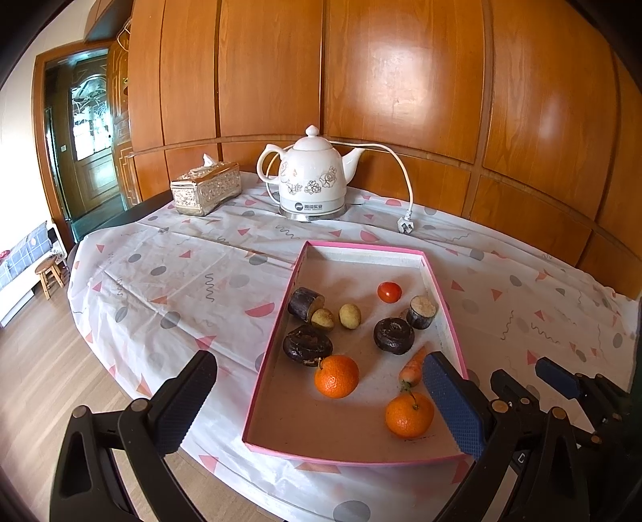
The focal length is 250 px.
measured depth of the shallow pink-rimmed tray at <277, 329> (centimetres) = 24.7
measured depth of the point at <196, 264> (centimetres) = 38.6
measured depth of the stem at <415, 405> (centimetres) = 16.6
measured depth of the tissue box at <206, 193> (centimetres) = 53.6
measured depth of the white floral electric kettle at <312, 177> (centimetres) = 45.6
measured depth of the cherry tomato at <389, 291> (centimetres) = 29.9
